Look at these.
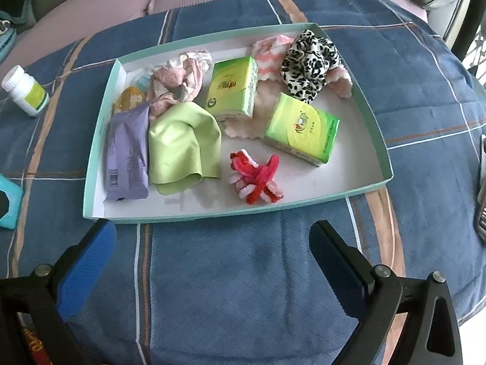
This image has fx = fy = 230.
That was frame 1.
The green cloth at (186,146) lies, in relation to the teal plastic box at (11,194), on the right side of it in the image.
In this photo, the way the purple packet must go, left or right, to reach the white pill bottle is left.
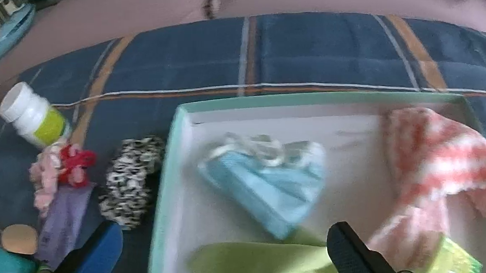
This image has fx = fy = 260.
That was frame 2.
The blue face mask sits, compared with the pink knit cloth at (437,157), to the left in the photo.
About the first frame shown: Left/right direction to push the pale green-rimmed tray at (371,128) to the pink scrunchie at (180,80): left.
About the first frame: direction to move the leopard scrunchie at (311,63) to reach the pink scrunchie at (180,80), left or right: left
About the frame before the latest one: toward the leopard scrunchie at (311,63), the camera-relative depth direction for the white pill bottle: closer
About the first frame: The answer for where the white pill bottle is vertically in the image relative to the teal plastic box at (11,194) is up.
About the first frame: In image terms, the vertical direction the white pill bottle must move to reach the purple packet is down.
